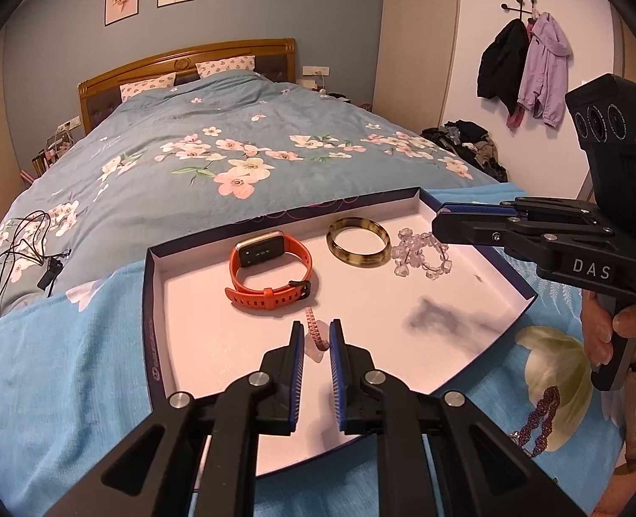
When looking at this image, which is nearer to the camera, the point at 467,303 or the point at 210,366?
the point at 210,366

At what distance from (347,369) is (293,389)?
21 millimetres

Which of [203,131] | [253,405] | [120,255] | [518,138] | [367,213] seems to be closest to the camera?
[253,405]

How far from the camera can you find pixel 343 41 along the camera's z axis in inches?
68.67

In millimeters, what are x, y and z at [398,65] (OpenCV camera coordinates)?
(730, -1744, 1779)

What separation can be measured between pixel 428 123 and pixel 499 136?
2.213 feet

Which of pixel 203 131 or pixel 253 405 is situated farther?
pixel 203 131

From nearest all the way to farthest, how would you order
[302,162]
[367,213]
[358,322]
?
1. [358,322]
2. [367,213]
3. [302,162]

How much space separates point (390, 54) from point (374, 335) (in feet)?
8.54

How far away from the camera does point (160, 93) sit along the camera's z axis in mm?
1233

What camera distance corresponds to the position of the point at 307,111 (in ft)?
3.41

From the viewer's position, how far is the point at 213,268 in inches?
8.50

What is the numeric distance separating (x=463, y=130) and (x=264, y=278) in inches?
67.76

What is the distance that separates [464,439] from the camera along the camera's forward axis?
0.05 m

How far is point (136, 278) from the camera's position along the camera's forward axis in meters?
0.20

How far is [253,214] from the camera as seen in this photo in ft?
1.32

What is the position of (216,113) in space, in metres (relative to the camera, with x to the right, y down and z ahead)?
(-0.472, -0.678, 1.006)

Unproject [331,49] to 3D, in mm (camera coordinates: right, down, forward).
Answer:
(131, -1882, 1771)

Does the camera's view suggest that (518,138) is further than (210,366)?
Yes

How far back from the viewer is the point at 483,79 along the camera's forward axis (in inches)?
42.55

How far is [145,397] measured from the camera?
0.13 meters

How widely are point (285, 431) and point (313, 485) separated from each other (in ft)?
0.27

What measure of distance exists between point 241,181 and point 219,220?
0.10 m
